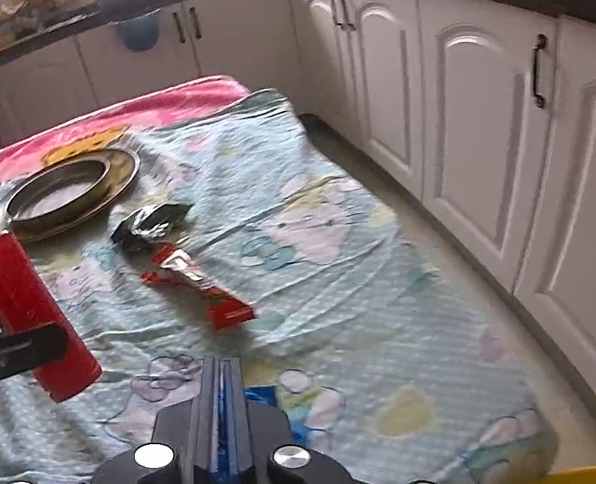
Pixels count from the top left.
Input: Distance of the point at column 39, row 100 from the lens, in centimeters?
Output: roughly 134.3 centimeters
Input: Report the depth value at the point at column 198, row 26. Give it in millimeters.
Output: roughly 1430 millimeters
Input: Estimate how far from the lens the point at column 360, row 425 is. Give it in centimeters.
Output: roughly 21.5 centimeters
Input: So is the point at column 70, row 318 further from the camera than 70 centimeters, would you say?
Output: no
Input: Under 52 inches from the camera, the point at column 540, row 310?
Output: yes
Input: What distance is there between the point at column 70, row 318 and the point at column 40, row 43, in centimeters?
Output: roughly 144.1 centimeters
